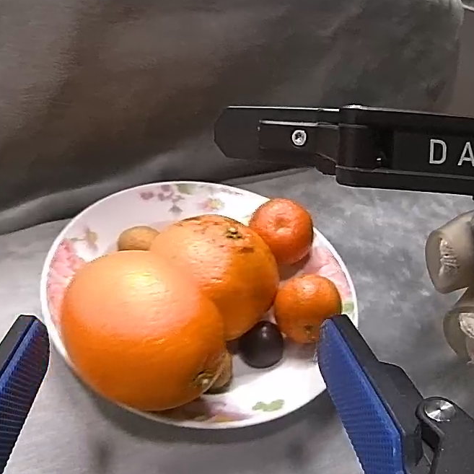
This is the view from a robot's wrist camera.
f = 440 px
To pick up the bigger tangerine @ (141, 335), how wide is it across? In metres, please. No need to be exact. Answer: 0.07 m
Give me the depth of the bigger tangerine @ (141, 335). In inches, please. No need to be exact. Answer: 6 in
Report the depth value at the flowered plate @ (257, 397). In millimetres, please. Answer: 199 mm
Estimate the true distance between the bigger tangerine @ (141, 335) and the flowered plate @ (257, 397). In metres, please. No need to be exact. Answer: 0.08 m
